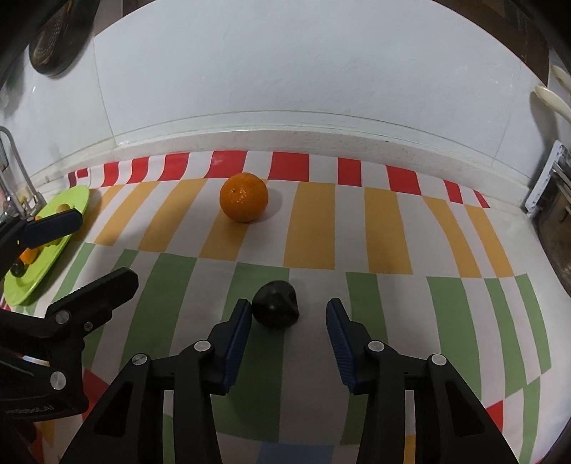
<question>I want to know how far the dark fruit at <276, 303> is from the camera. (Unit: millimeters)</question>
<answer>113 millimeters.</answer>
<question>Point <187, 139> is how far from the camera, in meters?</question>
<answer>0.231 meters.</answer>
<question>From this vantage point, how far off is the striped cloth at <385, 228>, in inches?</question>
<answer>7.1 inches.</answer>
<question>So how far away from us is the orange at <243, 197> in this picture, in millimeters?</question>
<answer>164 millimeters.</answer>
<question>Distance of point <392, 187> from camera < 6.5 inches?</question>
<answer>No.</answer>
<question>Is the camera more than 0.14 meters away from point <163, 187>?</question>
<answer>Yes.</answer>
